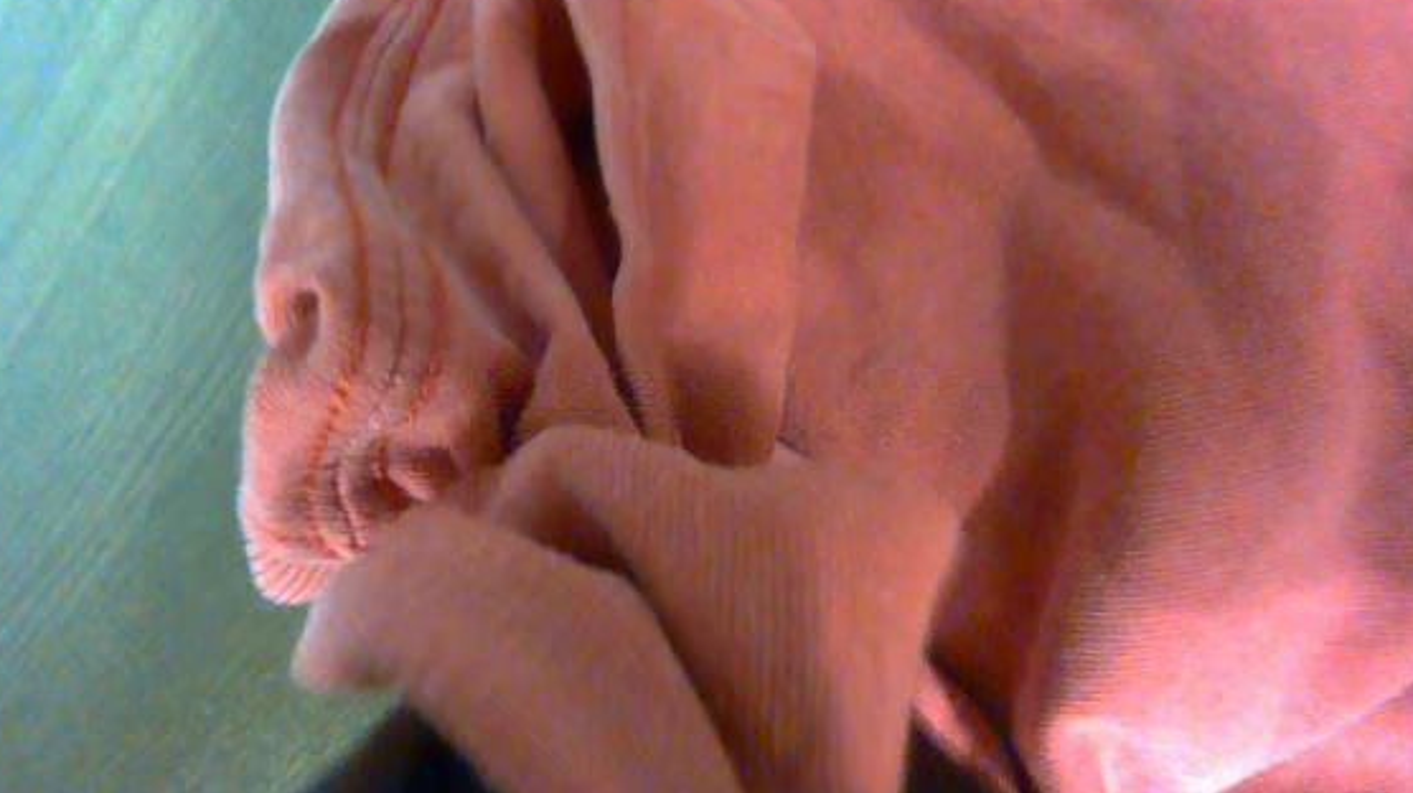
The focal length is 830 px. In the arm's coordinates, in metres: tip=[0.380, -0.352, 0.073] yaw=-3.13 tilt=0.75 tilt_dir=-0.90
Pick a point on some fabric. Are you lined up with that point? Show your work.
Fabric: at (860, 387)
Spot straight below the gripper: (836, 557)
Gap right in the image: about 0.011 m
Gap up in the image: about 0.031 m
Image right, in the arm's axes = (cos(yaw), sin(yaw)) = (cos(-3.13), sin(-3.13)) = (-1.000, -0.012)
Image up, in the arm's axes = (-sin(yaw), cos(yaw)) = (0.012, -1.000)
Move = gap right * image right + gap up * image up = 0.011 * (-1.000, -0.012) + 0.031 * (0.012, -1.000) = (-0.011, -0.031) m
New position = tip + move = (0.380, -0.352) + (-0.011, -0.031) = (0.369, -0.383) m
Length of the move = sqrt((-0.011)^2 + (-0.031)^2) = 0.033 m
Lined up (within 0.02 m)? 0.033 >= 0.02, so no
